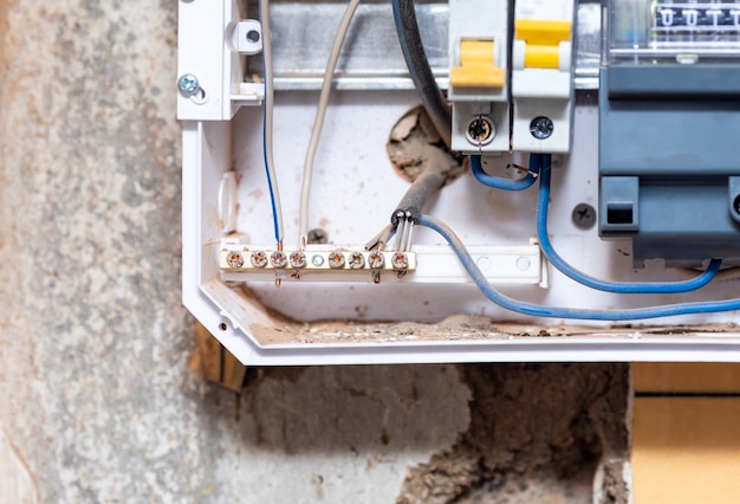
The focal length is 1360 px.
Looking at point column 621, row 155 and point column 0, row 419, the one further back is point column 0, row 419.
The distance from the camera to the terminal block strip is 43 cm.
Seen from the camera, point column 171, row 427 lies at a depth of 47 cm.
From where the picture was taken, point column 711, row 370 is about 45 cm away.
